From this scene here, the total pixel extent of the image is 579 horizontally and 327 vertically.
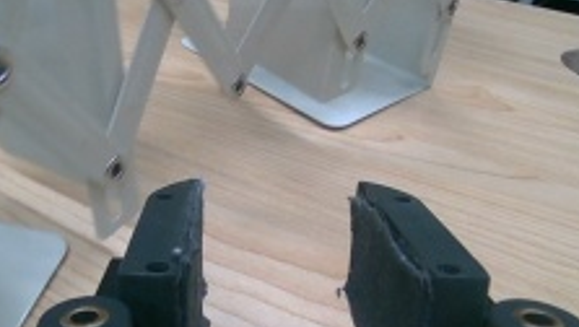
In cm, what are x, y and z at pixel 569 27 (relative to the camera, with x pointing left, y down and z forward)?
(-20.1, -9.7, 43.7)

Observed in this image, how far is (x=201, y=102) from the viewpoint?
30.6 centimetres

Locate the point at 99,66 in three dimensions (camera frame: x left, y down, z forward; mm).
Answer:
(60, -31, 176)

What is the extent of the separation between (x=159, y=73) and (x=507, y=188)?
195 mm

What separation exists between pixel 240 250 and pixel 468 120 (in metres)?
0.160

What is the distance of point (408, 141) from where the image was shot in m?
0.294

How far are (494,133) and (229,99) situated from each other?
14.0 cm

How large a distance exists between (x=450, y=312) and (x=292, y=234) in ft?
0.510

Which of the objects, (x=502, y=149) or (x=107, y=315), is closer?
(x=107, y=315)

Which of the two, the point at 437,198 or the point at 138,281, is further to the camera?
the point at 437,198

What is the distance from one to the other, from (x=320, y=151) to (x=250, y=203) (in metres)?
0.053

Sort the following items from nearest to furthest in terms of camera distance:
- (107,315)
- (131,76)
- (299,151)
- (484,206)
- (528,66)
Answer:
(107,315) → (131,76) → (484,206) → (299,151) → (528,66)

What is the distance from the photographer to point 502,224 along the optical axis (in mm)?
249

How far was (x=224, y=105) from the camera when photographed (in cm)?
30.5

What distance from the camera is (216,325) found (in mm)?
190

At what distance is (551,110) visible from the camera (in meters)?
0.333

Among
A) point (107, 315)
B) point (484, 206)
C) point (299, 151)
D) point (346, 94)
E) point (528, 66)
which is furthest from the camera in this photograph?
point (528, 66)

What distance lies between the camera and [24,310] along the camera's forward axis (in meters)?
0.185

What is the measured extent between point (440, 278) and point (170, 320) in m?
0.036

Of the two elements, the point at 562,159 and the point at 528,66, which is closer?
the point at 562,159

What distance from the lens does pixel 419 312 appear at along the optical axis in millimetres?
77

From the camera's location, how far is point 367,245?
98 mm

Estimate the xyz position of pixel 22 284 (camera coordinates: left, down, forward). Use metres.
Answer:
(0.097, 0.044, 0.194)
